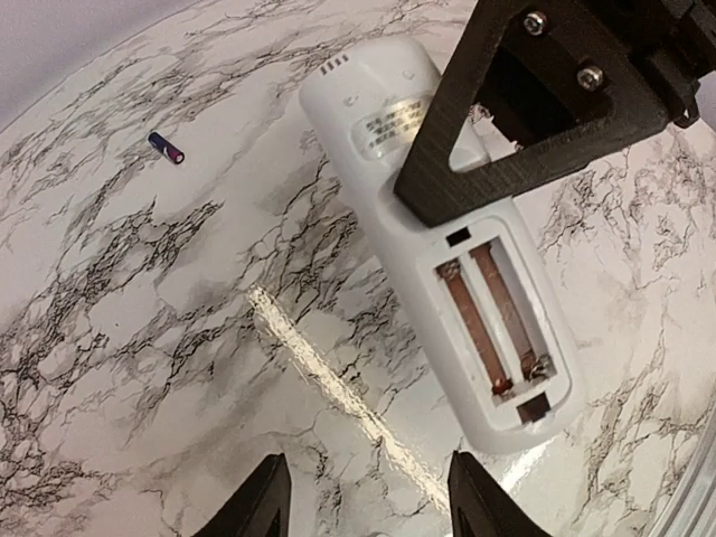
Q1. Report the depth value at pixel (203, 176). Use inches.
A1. 10.2 inches

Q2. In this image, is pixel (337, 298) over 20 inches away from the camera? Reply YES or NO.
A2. NO

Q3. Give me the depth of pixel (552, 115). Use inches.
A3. 4.2 inches

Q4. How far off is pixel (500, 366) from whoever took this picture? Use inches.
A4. 4.0 inches

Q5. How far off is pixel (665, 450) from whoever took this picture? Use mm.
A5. 192 millimetres

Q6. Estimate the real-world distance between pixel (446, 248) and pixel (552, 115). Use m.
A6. 0.060 metres

